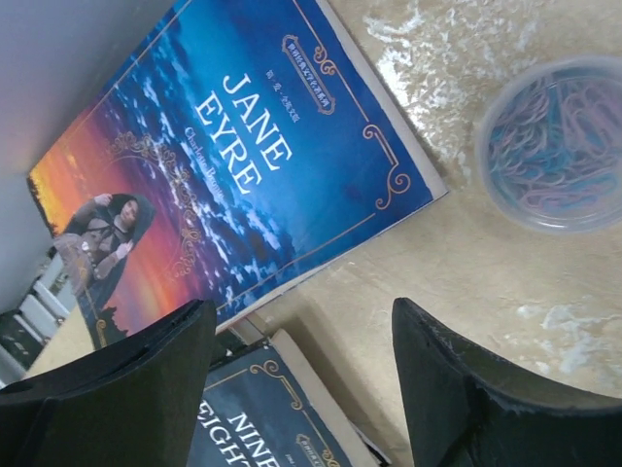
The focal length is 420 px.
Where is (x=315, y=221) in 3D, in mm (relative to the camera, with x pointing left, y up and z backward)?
(-2, 5, -180)

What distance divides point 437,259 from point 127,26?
208mm

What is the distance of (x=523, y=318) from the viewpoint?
8.14 inches

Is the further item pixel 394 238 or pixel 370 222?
pixel 394 238

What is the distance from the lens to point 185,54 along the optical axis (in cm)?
20.3

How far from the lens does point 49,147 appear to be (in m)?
0.263

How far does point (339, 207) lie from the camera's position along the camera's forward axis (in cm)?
17.4

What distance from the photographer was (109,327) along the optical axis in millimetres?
241

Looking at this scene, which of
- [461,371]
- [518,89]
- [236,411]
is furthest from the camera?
[236,411]

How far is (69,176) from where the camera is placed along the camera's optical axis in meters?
0.250

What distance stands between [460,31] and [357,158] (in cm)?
7.7

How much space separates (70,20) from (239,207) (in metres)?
0.121

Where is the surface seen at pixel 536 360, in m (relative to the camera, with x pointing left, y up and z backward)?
(-0.117, -0.066, -0.210)

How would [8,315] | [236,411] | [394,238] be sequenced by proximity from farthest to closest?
[8,315] → [236,411] → [394,238]

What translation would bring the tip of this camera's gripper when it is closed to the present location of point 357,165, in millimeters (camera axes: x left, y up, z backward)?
(-22, 54, -22)

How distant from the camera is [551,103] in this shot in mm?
147

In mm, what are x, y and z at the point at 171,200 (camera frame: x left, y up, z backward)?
(71, 17, -216)

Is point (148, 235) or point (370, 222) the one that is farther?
point (148, 235)

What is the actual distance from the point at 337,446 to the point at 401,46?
8.01 inches

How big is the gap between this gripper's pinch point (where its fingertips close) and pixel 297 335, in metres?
0.111

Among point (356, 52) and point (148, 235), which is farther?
point (148, 235)

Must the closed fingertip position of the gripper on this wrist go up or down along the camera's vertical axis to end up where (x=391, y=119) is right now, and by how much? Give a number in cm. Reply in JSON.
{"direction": "up", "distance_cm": 7.1}

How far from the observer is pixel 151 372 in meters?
0.094

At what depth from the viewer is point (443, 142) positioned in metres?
0.197

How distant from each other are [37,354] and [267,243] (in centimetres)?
29.0

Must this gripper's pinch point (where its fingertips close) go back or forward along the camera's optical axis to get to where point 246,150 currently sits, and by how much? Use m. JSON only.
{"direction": "forward", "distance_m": 0.045}

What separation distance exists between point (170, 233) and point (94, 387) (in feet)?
0.501
